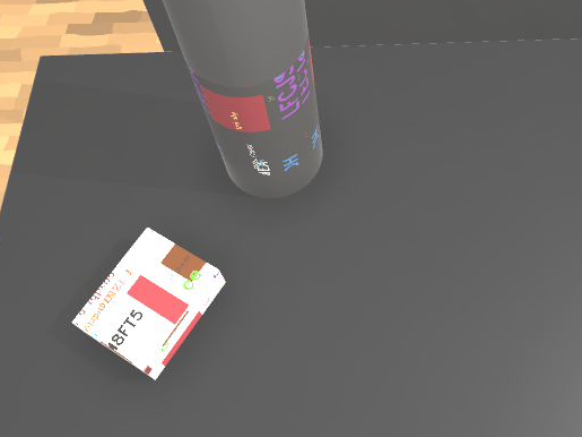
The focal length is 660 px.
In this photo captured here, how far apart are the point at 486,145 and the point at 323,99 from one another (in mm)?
154

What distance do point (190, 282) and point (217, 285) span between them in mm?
25

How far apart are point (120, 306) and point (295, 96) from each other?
0.209m

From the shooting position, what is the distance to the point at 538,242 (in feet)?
1.751

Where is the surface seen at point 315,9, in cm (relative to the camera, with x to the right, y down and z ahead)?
(3.8, -32.1, 102.6)

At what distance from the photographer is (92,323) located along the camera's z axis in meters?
0.513

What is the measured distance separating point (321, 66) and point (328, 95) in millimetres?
35

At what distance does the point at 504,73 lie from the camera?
2.005 feet

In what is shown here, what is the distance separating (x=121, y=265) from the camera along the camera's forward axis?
0.533 metres

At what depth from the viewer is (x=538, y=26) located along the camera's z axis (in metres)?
1.034

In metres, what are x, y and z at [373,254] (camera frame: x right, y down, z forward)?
(0.068, 0.029, 0.545)

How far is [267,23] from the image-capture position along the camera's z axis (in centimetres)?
39.7

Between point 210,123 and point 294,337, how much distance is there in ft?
0.583

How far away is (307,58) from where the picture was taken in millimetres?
464

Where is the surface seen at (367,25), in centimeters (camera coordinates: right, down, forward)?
(12.2, -30.5, 105.1)

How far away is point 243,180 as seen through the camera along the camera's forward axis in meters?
0.563

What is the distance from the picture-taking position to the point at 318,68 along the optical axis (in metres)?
0.636
